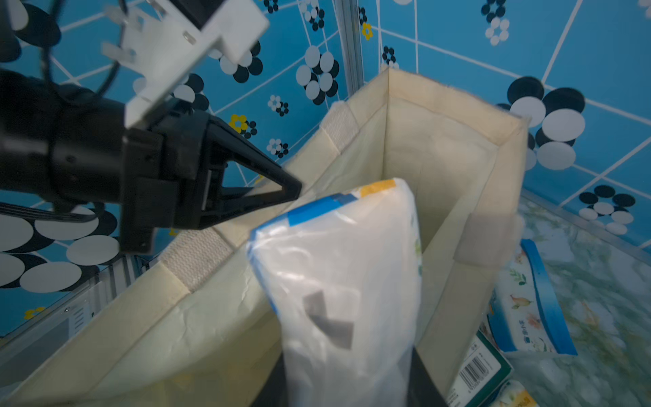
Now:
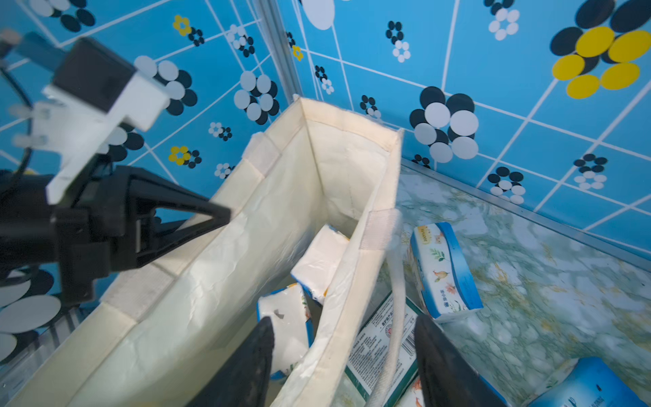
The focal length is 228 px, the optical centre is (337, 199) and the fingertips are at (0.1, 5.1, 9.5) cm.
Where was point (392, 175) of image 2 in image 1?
[509, 173]
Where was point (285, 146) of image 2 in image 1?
[365, 122]
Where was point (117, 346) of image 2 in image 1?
[168, 313]
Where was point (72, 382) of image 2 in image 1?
[120, 342]
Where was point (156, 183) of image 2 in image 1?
[232, 134]
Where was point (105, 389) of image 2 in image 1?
[151, 358]
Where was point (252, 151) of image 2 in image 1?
[331, 121]
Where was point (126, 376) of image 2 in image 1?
[172, 349]
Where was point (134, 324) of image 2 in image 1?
[187, 292]
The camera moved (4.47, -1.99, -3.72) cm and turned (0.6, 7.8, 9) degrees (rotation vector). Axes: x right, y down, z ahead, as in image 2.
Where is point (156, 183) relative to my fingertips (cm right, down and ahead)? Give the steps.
Same point in image 1: (232, 134)
Lens distortion: small, but non-square pixels can throw off triangulation
Depth by eye ≈ 18.6 cm
Right of the camera ≈ -14.9 cm
Down from the camera ≈ -1.2 cm
From the fingertips = (right, down, depth) - fingertips = (-14.9, -1.2, 18.6) - (0.1, 5.1, 9.5) = (-15.0, -6.3, 9.1) cm
Would closing now pinch that exact spot? no
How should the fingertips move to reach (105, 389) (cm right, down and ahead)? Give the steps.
Same point in image 1: (151, 358)
Lens distortion: small, but non-square pixels can throw off triangulation
Depth by eye ≈ 18.8 cm
Right of the camera ≈ -19.3 cm
Down from the camera ≈ 14.7 cm
From the fingertips = (right, down, depth) - fingertips = (-19.3, 14.7, 18.8) - (0.1, 5.1, 9.5) = (-19.4, 9.6, 9.3) cm
Would closing now pinch that exact spot? no
